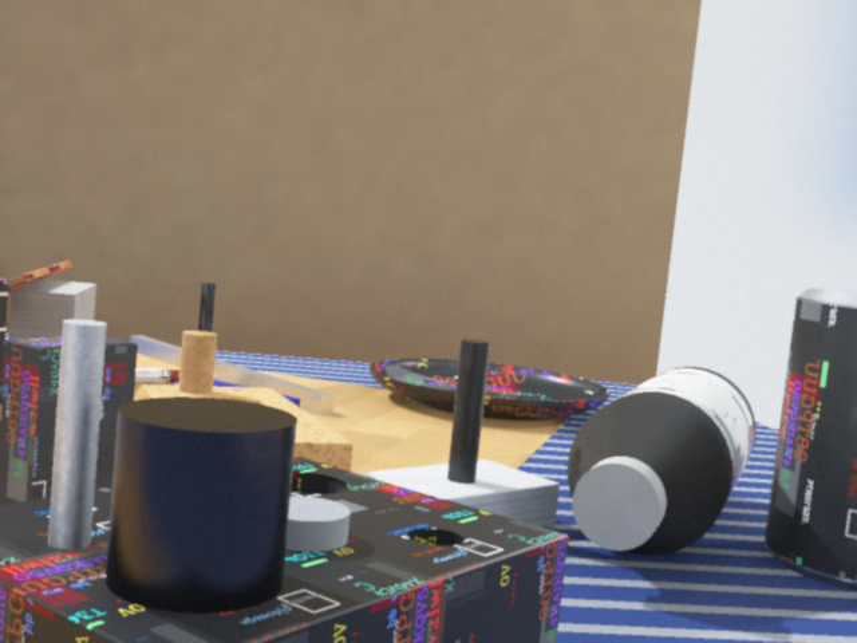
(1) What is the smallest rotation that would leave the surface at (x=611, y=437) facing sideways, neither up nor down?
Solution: 50 degrees.
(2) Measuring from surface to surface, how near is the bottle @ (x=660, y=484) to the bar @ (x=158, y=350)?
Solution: 18.4 cm.
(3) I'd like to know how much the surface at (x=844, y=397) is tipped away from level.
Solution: 90 degrees.
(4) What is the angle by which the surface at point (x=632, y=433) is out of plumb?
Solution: 63 degrees.
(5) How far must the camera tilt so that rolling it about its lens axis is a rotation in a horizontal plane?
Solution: 85 degrees.
